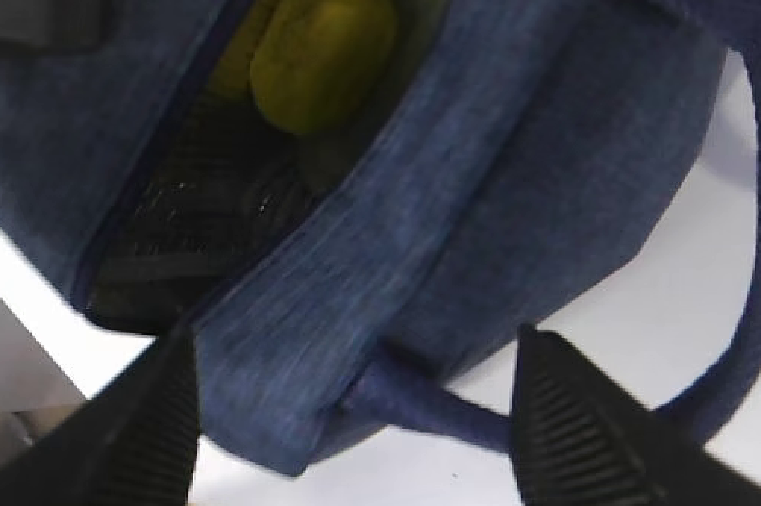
**The bag @ [516, 164] sideways from the fingers: how far?
Options: right 0.040 metres | left 0.040 metres**
right 0.040 metres

**What two moves in the plane at right angles to the fingers would put the TCP in line with the lemon @ [325, 50]?**
Left 0.006 metres, up 0.019 metres

**In gripper-forward terms, how far away is the bag @ [516, 164] from the tips?
Options: 0.061 metres | 0.013 metres | 0.131 metres | 0.028 metres**
0.061 metres

